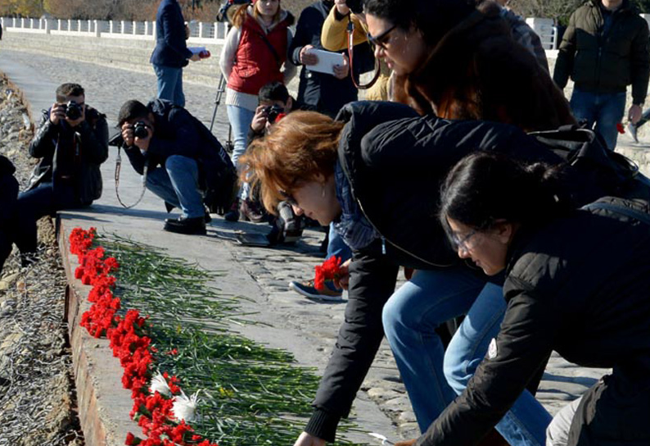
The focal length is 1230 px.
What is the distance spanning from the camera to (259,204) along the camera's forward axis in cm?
978

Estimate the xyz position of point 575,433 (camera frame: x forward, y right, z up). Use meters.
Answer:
(2.97, 0.61, -0.51)

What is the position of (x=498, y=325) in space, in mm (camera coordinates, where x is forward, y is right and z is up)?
(3731, 526, -310)

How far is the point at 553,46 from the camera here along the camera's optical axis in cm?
2886

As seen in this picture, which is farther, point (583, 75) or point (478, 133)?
point (583, 75)

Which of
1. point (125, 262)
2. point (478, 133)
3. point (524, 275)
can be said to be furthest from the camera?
point (125, 262)

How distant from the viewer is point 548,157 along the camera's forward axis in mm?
3443

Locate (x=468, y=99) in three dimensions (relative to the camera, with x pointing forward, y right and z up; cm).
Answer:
(392, 46, 39)

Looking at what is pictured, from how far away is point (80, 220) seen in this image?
29.8 ft

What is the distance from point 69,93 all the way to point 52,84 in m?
14.4

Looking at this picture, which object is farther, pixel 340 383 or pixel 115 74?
pixel 115 74

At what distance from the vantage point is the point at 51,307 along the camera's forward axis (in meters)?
7.58

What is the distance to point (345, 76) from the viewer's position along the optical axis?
342 inches

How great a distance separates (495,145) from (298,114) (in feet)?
2.18

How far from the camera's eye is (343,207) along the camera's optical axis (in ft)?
12.3

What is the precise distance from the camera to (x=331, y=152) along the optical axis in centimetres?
371

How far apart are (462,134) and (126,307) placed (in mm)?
3255

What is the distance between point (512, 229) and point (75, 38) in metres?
62.1

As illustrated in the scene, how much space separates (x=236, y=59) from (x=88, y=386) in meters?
4.89

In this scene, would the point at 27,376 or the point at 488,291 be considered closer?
the point at 488,291

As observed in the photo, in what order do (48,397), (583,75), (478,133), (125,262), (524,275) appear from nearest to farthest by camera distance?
(524,275)
(478,133)
(48,397)
(125,262)
(583,75)

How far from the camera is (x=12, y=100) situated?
68.2 feet

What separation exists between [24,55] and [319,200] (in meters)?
53.4
